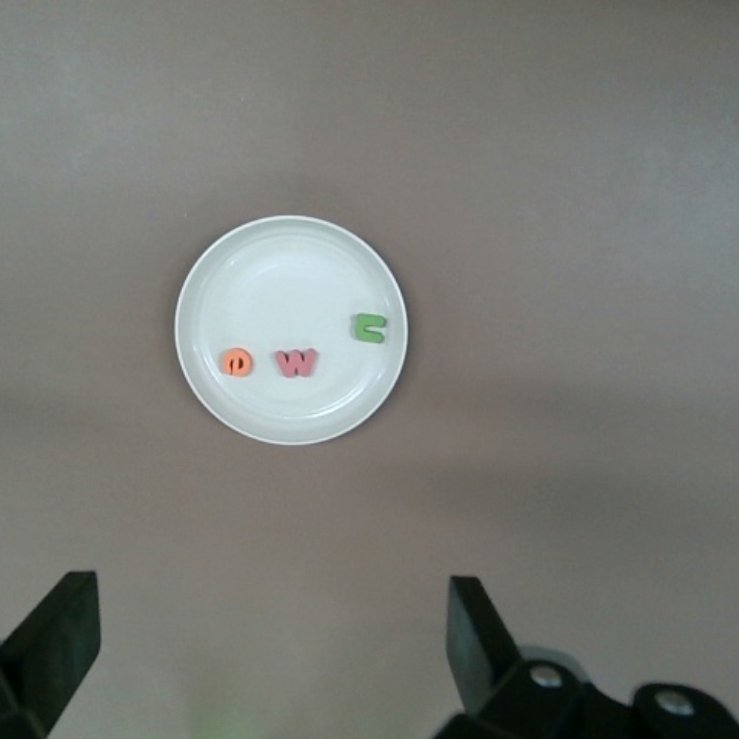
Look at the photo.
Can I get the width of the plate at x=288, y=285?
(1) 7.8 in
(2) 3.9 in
1
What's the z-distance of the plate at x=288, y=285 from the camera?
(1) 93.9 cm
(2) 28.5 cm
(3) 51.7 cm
3
